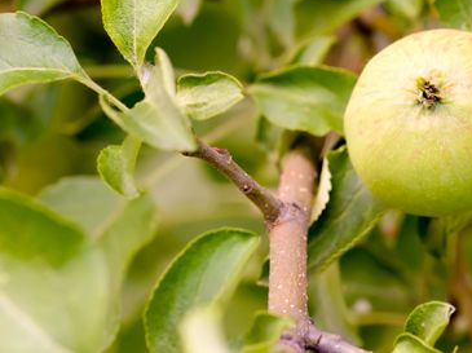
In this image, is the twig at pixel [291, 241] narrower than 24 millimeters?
Yep
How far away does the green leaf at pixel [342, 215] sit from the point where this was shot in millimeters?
Roughly 510 millimeters
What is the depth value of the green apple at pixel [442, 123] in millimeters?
Roughly 461 millimeters
